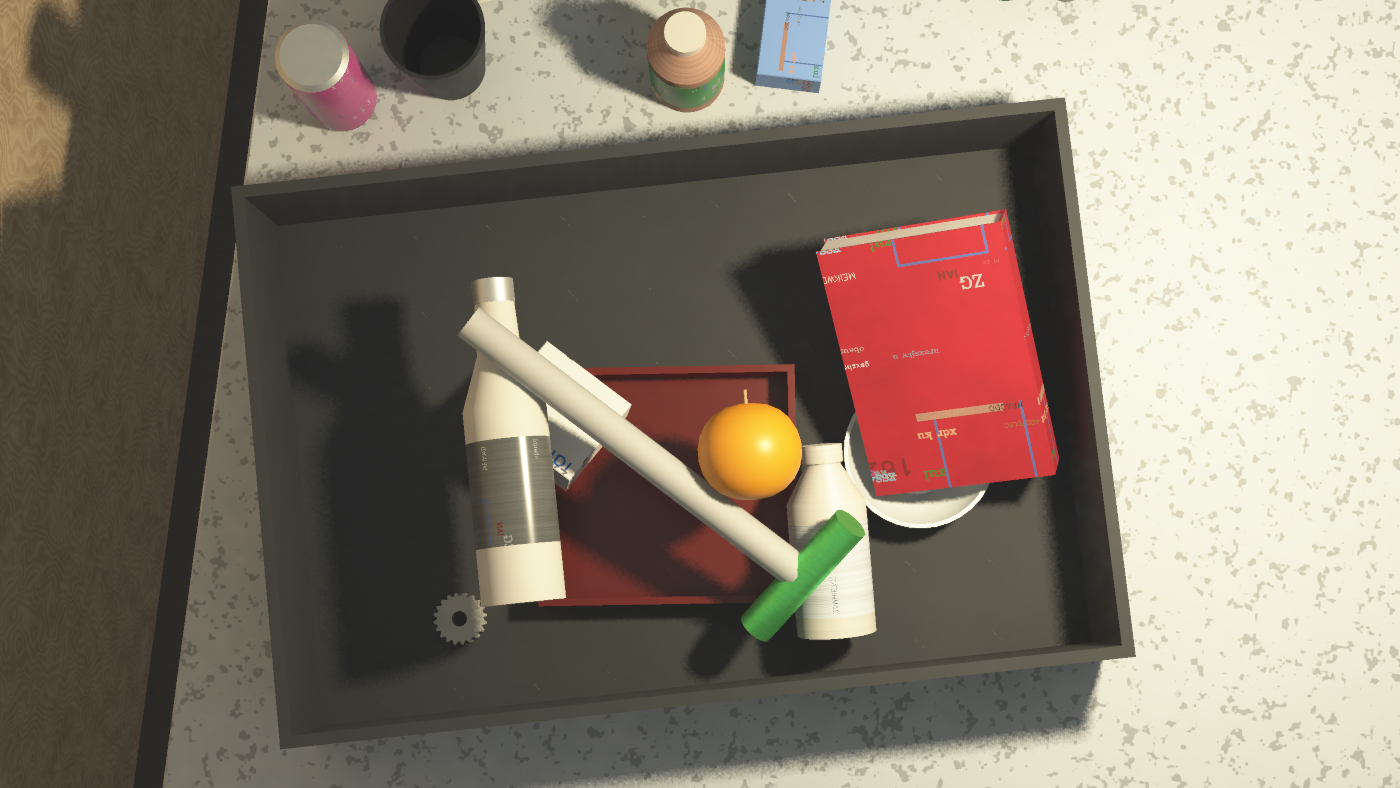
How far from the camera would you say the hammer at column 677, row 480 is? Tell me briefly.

1.49 meters or so.

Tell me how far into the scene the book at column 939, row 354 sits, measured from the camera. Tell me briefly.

Approximately 1.51 meters.

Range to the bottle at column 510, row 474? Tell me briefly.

Depth: 1.47 meters.

